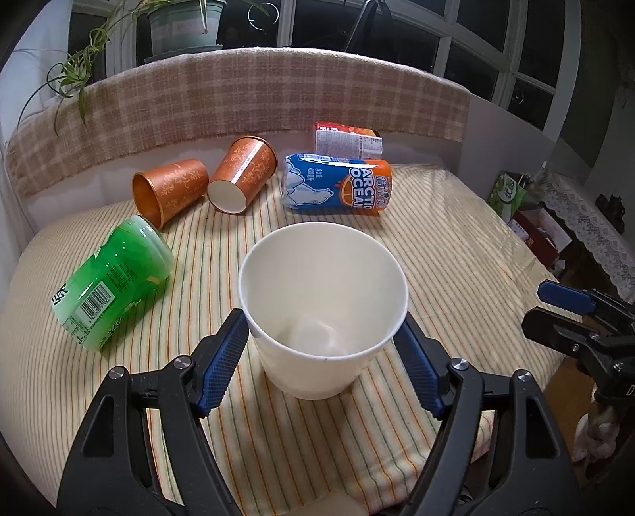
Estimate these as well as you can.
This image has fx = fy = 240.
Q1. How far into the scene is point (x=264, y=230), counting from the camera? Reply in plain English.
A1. That's 0.266 metres.

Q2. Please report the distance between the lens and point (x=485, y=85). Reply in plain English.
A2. Approximately 1.168 metres.

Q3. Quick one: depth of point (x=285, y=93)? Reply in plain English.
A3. Approximately 0.300 metres.

